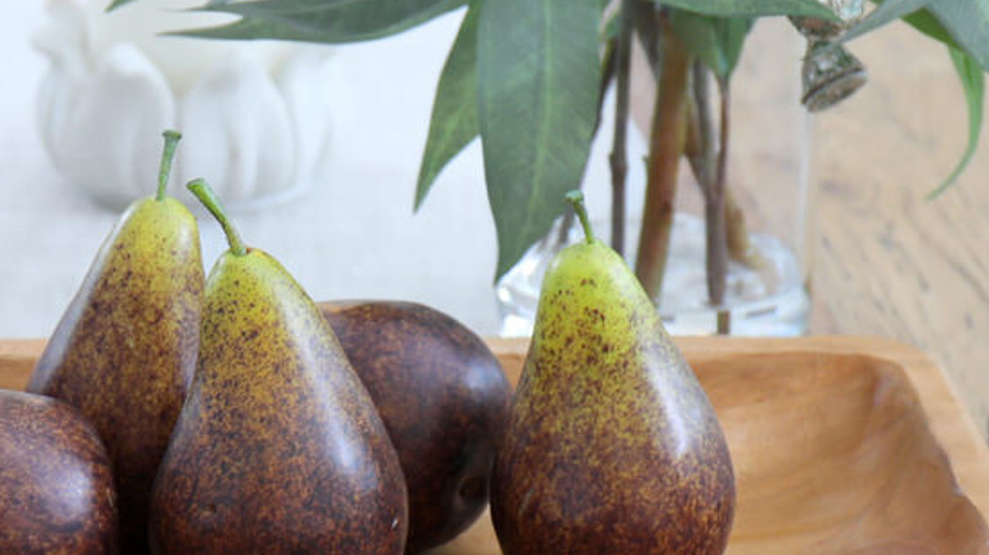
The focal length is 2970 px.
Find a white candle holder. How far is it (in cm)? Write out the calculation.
Location: (209, 115)
Opposite edges: (40, 97), (328, 137)
Apparent size = sqrt((328 - 40)**2 + (137 - 97)**2) = 291 px
True size ~ 12.2 cm
Depth = focal length * true size / apparent size = 2970 * 12.2 / 291 = 124.5 cm
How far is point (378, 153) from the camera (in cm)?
136.1
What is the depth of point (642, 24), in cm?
105.1
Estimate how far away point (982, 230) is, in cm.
128.5
